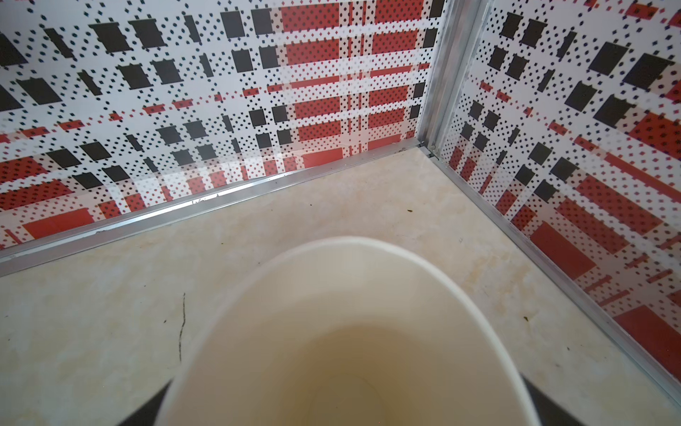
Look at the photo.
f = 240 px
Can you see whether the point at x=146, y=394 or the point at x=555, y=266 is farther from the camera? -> point at x=555, y=266
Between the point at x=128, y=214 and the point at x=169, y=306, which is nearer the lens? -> point at x=169, y=306
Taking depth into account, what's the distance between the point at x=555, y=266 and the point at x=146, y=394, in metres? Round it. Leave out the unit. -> 0.46
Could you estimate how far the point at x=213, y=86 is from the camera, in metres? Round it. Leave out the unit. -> 0.29
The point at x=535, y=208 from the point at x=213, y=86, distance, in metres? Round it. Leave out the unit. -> 0.45
